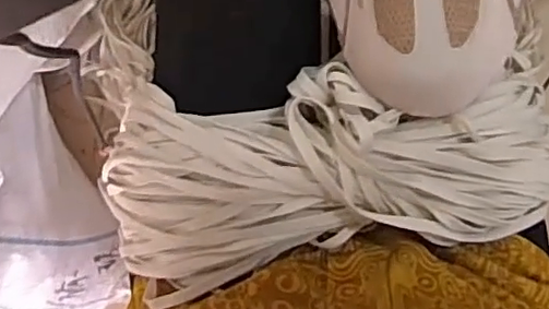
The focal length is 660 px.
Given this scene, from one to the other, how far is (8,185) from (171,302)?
0.356 meters

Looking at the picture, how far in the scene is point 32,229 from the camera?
2.299ft

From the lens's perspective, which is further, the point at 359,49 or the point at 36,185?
the point at 36,185

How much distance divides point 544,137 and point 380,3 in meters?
0.149

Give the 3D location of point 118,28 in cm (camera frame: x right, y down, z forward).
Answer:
(-17.2, -13.8, 72.9)

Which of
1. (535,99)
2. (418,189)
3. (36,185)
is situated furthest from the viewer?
(36,185)

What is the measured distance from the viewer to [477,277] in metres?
0.428

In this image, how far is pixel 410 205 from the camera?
0.405 meters

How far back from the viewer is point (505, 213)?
420 mm

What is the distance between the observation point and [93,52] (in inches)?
30.63

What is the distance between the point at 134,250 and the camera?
44.3cm

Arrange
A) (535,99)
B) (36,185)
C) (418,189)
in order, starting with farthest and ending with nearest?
(36,185) → (535,99) → (418,189)

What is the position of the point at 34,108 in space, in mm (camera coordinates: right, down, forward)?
(-265, -51, 734)

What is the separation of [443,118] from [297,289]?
0.142 metres

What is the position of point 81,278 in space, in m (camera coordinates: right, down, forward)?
(-0.217, 0.140, 0.750)

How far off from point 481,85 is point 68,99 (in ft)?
1.768

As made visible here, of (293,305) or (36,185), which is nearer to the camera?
(293,305)

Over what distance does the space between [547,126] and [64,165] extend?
1.702 ft

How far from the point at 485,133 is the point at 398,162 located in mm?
58

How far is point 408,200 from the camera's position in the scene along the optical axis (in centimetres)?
40.4

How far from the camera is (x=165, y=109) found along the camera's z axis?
1.425 feet

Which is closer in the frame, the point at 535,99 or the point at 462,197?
the point at 462,197

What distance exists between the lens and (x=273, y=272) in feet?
1.337
